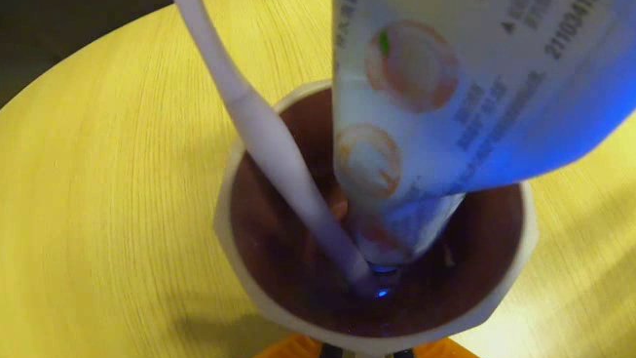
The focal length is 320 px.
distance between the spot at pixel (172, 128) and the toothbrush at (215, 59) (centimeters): 18.7
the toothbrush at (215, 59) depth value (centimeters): 6.6
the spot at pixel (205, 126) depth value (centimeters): 22.2
